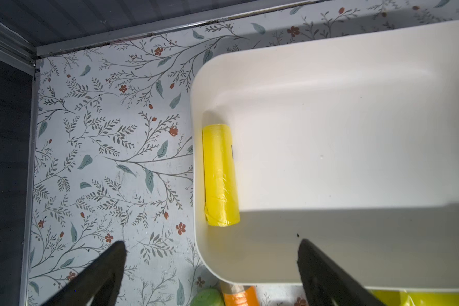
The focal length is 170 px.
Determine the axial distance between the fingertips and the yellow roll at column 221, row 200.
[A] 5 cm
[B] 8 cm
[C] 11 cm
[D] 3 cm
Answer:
C
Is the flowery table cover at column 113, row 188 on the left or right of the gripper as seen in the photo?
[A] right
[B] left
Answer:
B
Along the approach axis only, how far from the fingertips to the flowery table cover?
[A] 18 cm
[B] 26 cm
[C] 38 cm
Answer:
A
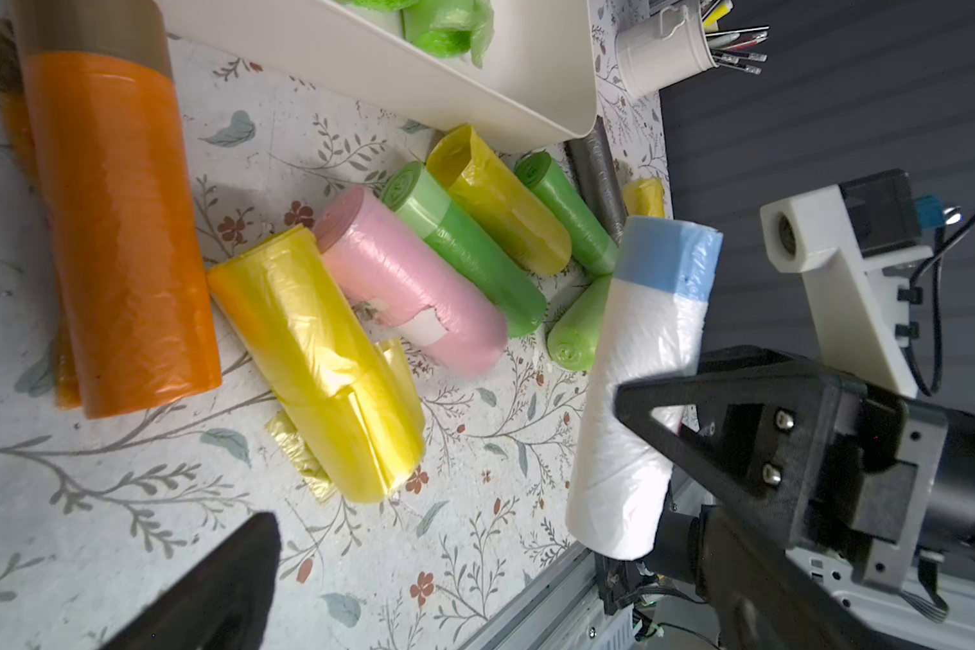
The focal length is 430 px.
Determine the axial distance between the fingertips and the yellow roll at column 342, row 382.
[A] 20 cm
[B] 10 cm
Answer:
B
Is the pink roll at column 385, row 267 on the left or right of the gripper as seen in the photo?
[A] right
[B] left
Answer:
B
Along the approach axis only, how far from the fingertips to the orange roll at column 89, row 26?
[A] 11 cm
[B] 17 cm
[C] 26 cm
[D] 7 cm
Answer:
A
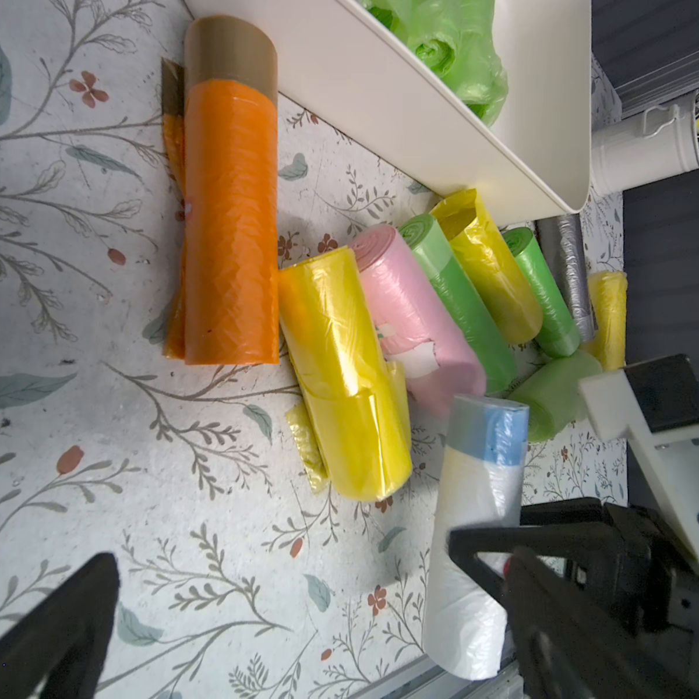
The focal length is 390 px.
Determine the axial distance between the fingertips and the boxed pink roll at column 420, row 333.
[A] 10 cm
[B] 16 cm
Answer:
B
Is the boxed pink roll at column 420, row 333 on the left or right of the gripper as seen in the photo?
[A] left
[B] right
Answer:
B
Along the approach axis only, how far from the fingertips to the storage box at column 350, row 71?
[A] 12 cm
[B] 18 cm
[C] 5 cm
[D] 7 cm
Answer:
B
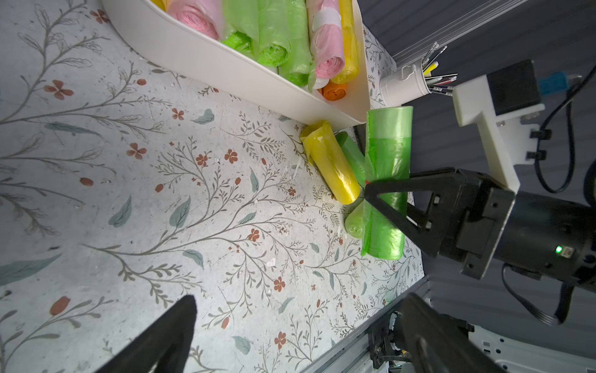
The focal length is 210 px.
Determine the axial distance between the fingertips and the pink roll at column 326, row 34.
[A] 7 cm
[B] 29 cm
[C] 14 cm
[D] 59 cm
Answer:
B
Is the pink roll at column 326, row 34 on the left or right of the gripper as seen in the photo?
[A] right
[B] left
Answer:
A
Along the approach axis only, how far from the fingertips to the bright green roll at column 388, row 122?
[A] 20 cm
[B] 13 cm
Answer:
B
